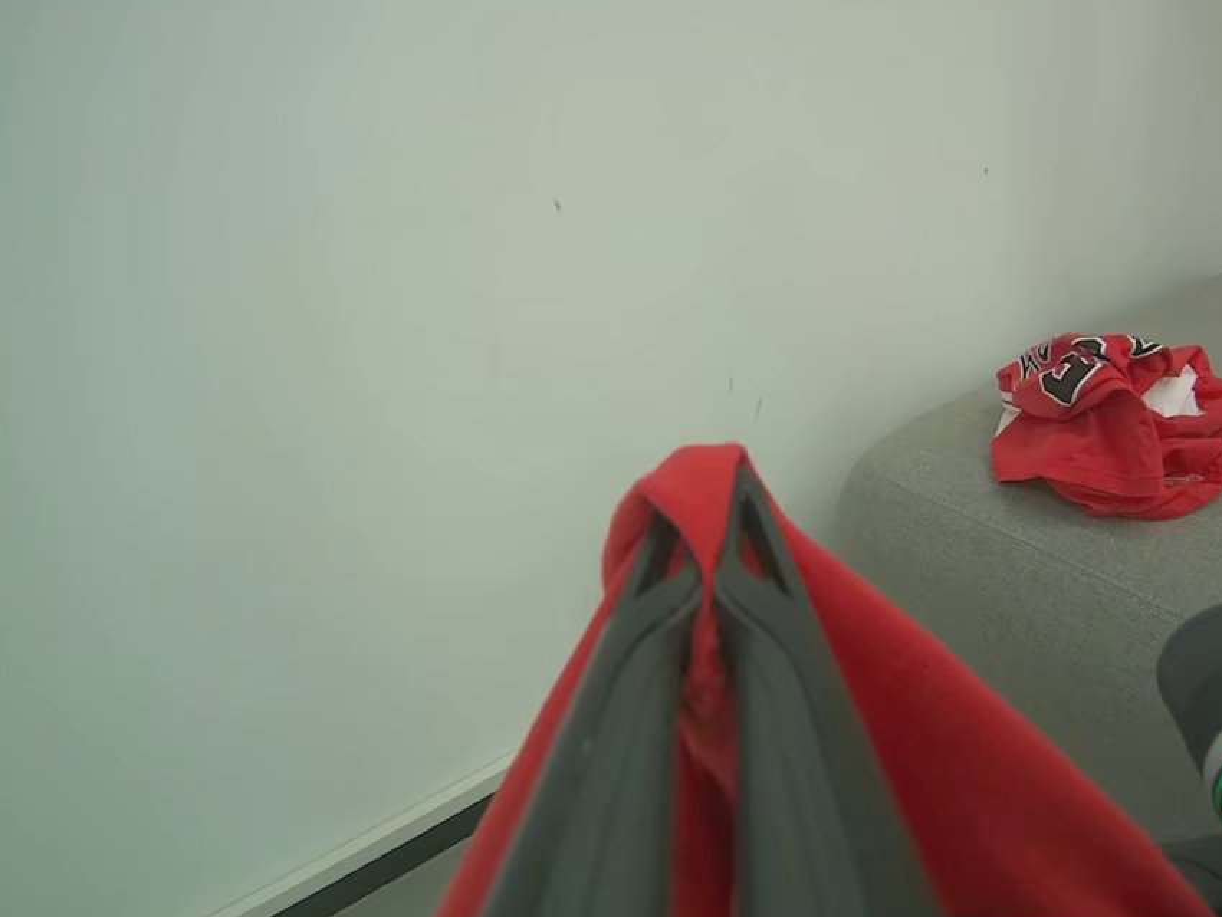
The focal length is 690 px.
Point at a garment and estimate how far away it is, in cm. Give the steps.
Location: (1120, 408)
Edges: (1110, 513), (1128, 335)
Size in pixels = sqrt((1128 - 1110)^2 + (513 - 335)^2) = 179 px
Actual size: about 13.8 cm
Depth = focal length * actual size / size in pixels = 690 * 13.8 / 179 = 53.2 cm
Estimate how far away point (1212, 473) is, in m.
0.52
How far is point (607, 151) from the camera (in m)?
0.58
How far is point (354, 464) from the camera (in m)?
0.54
